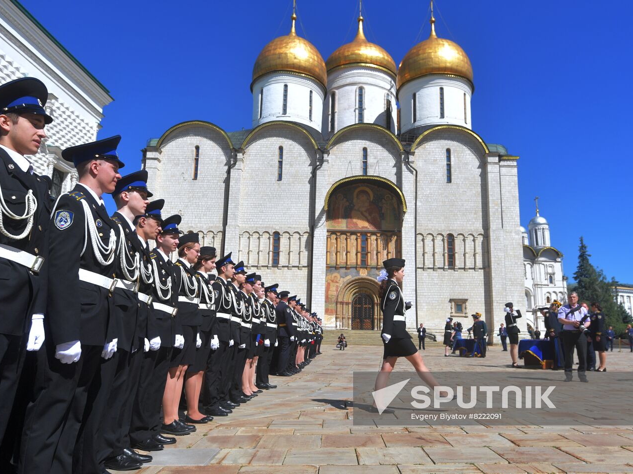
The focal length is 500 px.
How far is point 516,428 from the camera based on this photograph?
4.31m

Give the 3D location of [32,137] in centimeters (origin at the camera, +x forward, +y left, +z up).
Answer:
(261, 146, 51)

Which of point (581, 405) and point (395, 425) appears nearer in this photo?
point (395, 425)

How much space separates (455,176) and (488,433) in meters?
26.3

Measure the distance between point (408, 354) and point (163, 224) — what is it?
283 centimetres

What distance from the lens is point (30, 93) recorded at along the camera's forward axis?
2.61 m

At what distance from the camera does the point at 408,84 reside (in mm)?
33487

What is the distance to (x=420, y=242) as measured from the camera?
93.0ft

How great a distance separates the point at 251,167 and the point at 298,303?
673 inches

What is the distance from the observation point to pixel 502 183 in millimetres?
28891

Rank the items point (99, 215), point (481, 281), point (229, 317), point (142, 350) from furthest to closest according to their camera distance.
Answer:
1. point (481, 281)
2. point (229, 317)
3. point (142, 350)
4. point (99, 215)

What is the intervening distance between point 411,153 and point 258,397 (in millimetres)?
24375

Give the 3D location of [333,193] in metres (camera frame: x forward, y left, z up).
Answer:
(28.81, -1.01, 2.51)

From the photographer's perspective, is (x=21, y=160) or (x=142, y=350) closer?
(x=21, y=160)

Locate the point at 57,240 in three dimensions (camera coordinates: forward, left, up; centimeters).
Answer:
(262, 134, -2)

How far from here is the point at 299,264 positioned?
2811cm

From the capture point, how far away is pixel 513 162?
1148 inches

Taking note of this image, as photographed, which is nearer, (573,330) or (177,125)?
(573,330)

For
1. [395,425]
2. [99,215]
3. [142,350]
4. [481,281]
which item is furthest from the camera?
[481,281]

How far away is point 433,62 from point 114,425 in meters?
32.8

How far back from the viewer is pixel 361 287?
93.0 ft

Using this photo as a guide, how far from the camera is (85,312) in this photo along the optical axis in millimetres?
2763

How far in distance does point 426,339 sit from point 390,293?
22.0 meters
